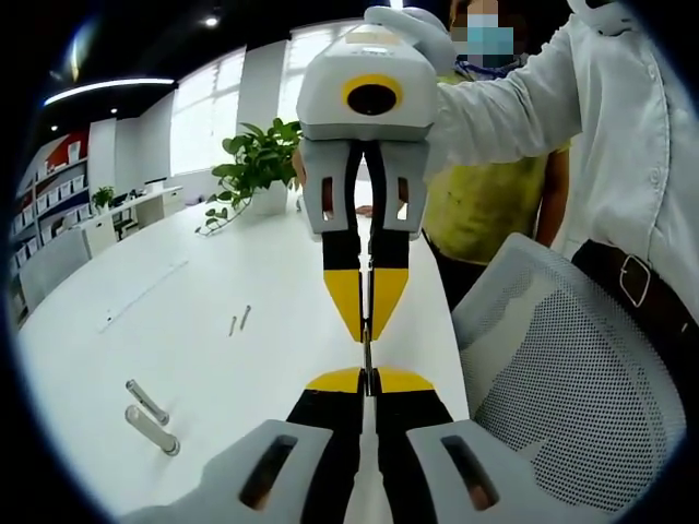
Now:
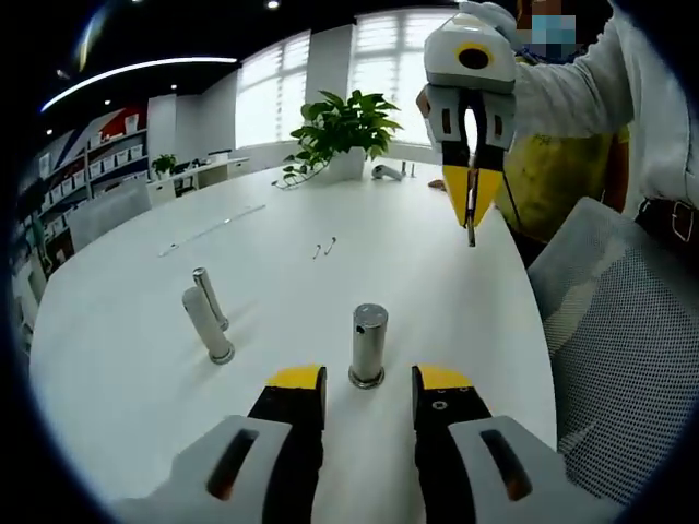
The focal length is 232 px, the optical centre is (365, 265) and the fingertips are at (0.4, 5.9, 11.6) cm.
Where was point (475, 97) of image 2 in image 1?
[372, 152]
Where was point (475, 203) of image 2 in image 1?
[372, 310]
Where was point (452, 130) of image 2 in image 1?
[336, 212]
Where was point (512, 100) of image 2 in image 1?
[425, 151]
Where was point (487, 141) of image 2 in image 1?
[386, 223]
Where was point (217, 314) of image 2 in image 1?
[156, 411]
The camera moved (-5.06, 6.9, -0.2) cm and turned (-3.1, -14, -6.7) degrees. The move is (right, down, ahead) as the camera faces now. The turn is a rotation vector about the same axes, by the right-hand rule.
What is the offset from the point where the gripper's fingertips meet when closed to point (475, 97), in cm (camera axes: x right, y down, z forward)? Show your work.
In image 1: (372, 152)
Lens distortion: too large to triangulate
Depth: about 15.2 cm
Right of the camera: about 10.0 cm
Down from the camera: about -15.4 cm
From the fingertips = (right, down, depth) - fingertips = (10.0, -15.4, 15.2) - (0.4, 5.9, 11.6) = (9.6, -21.3, 3.6) cm
Between the fingers? no
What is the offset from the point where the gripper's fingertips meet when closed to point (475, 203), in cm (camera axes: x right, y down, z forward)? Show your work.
In image 1: (372, 310)
Lens distortion: large, but it has little effect on this depth
Without the rotation = (372, 310) rotated by (3.1, 14, 6.7) degrees = (425, 302)
Shift in y = 302 - 203 = 99 px
Pixels from centre = 302 - 265 = 37 px
Depth = (focal length * move down - pixels from centre * move ahead) / shift = (232 * 6.9 - 37 * (-0.2)) / 99 = (1600.8 - (-7.4)) / 99 = 1608.2 / 99 = 16.2 cm
Right of the camera: about 8.5 cm
Down from the camera: about -4.9 cm
From the fingertips = (right, down, depth) - fingertips = (8.5, -4.9, 16.2) - (0.4, 5.9, 11.6) = (8.1, -10.8, 4.6) cm
Between the fingers? no
